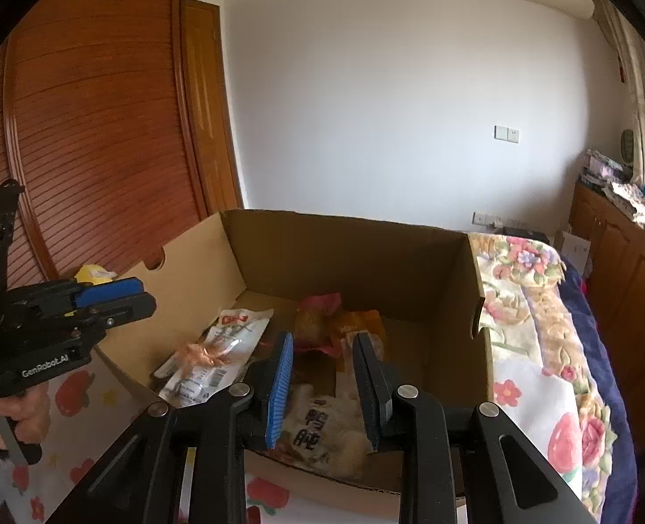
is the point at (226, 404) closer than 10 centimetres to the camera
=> Yes.
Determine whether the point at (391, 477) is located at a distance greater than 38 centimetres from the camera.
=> No.
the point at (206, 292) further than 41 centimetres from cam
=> No.
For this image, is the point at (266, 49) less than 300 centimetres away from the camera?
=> Yes.
